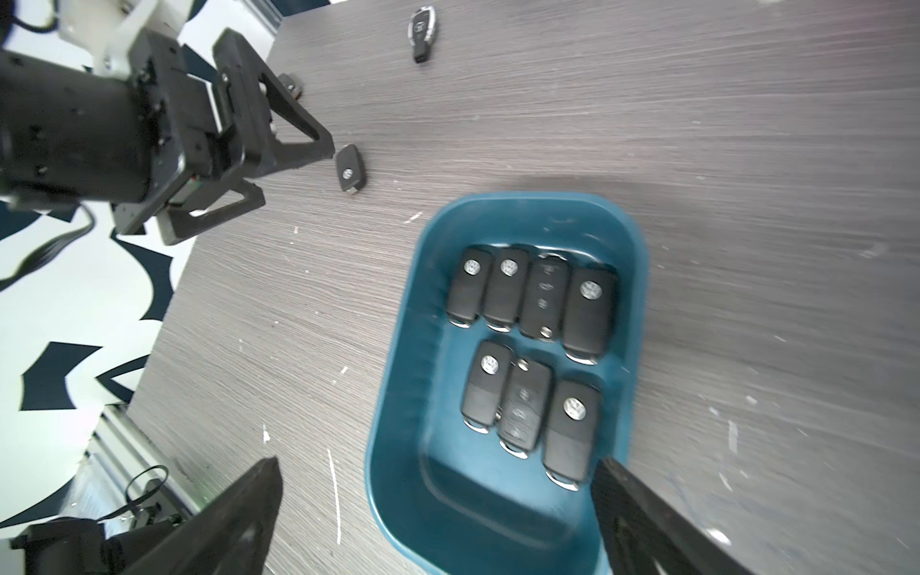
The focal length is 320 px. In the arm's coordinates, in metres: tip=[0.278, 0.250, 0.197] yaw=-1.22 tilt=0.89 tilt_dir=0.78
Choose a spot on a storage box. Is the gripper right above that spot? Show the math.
Storage box: pixel (398, 358)
Where the gripper would land: (551, 433)
Offset right in the picture: about -0.107 m
Offset up in the picture: about 0.051 m
Picture right, in the arm's axes = (cos(yaw), sin(yaw)) = (cos(-1.22), sin(-1.22)) = (0.344, -0.939)
Picture up, in the arm's axes = (-sin(yaw), cos(yaw)) = (0.939, 0.344)
Move = offset right * picture right + offset up * picture up = -0.107 * (0.344, -0.939) + 0.051 * (0.939, 0.344) = (0.011, 0.118) m
Goal = tip + move = (0.278, 0.250) + (0.011, 0.118) = (0.289, 0.368) m
Length of the move = sqrt(0.011^2 + 0.118^2) = 0.119 m
Lined up (within 0.02 m)? 0.119 >= 0.02, so no
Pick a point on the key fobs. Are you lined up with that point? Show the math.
Key fobs: pixel (588, 303)
Where the gripper would land: (551, 433)
Offset right in the picture: about 0.035 m
Offset up in the picture: about 0.086 m
Picture right, in the arm's axes = (cos(yaw), sin(yaw)) = (cos(-1.22), sin(-1.22)) = (0.344, -0.939)
Picture up, in the arm's axes = (-sin(yaw), cos(yaw)) = (0.939, 0.344)
Move = offset right * picture right + offset up * picture up = 0.035 * (0.344, -0.939) + 0.086 * (0.939, 0.344) = (0.093, -0.003) m
Goal = tip + move = (0.278, 0.250) + (0.093, -0.003) = (0.371, 0.247) m
Length of the move = sqrt(0.093^2 + (-0.003)^2) = 0.093 m
Lined up (within 0.02 m)? 0.093 >= 0.02, so no
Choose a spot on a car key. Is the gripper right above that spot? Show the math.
Car key: pixel (351, 169)
Where the gripper would land: (551, 433)
Offset right in the picture: about -0.225 m
Offset up in the picture: about 0.286 m
Picture right, in the arm's axes = (cos(yaw), sin(yaw)) = (cos(-1.22), sin(-1.22)) = (0.344, -0.939)
Picture up, in the arm's axes = (-sin(yaw), cos(yaw)) = (0.939, 0.344)
Move = offset right * picture right + offset up * picture up = -0.225 * (0.344, -0.939) + 0.286 * (0.939, 0.344) = (0.191, 0.310) m
Goal = tip + move = (0.278, 0.250) + (0.191, 0.310) = (0.469, 0.560) m
Length of the move = sqrt(0.191^2 + 0.310^2) = 0.364 m
Lined up (within 0.02 m)? 0.364 >= 0.02, so no
